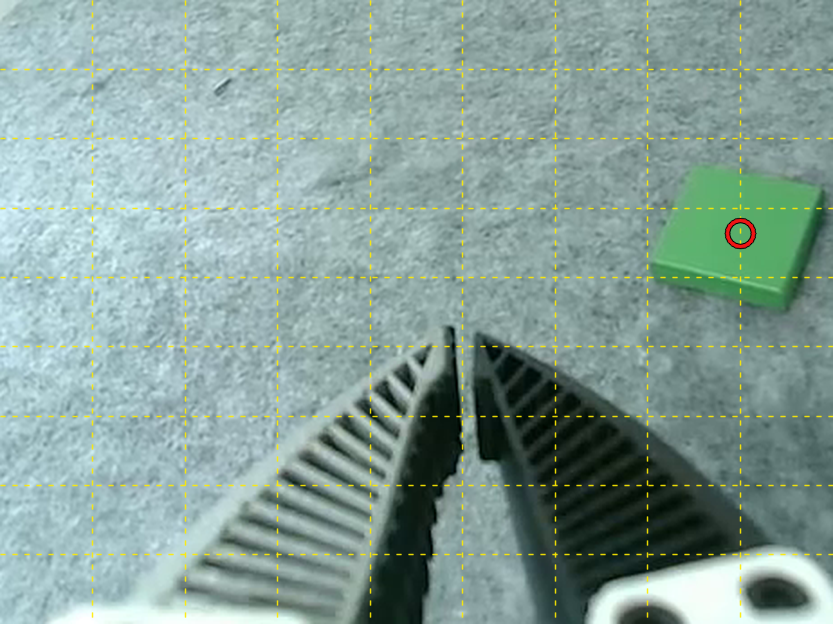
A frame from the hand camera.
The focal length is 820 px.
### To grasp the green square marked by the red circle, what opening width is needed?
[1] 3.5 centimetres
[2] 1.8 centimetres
[1]

